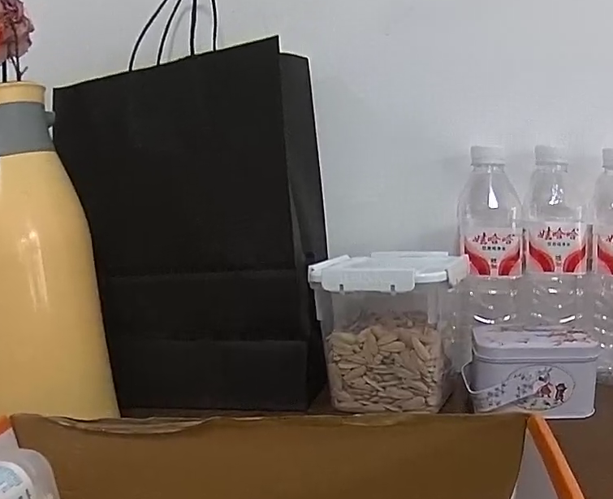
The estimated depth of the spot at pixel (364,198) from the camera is 61.4 centimetres.
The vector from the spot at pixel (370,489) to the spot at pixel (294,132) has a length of 31.7 centimetres.
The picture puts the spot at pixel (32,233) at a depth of 44.7 centimetres.
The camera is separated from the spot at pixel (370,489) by 31.6 centimetres.
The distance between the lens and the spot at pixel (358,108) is 60.5 centimetres.
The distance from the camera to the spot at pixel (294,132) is 52.3 centimetres.
